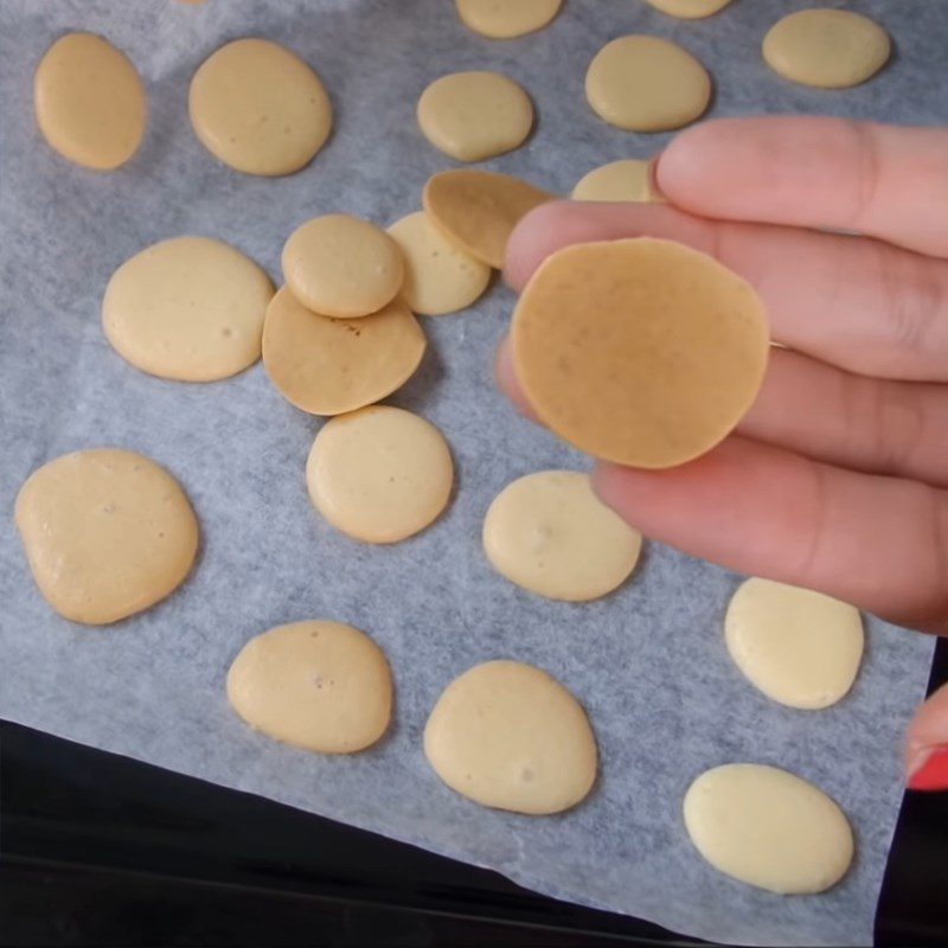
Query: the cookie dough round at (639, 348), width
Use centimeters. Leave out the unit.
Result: 4.1
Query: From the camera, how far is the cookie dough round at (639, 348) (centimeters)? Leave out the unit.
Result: 29.2
